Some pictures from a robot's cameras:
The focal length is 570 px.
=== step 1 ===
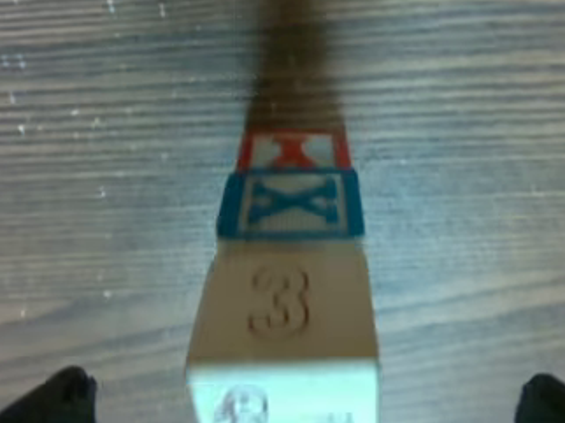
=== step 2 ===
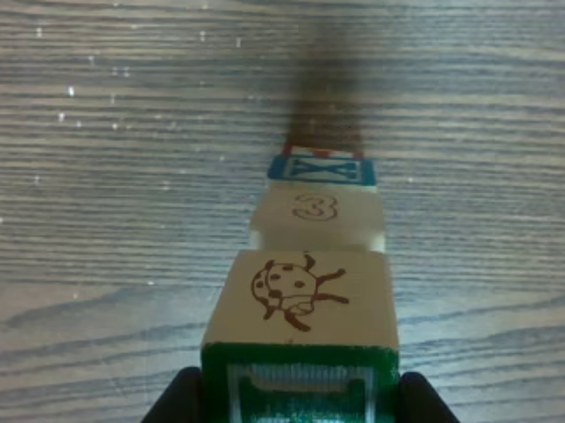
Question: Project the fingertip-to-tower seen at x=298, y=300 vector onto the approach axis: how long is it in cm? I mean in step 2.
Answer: 0.6

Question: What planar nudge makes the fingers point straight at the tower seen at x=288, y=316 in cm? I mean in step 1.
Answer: left 0.6 / up 1.0

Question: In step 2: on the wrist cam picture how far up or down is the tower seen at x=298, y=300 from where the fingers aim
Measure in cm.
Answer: up 1.6

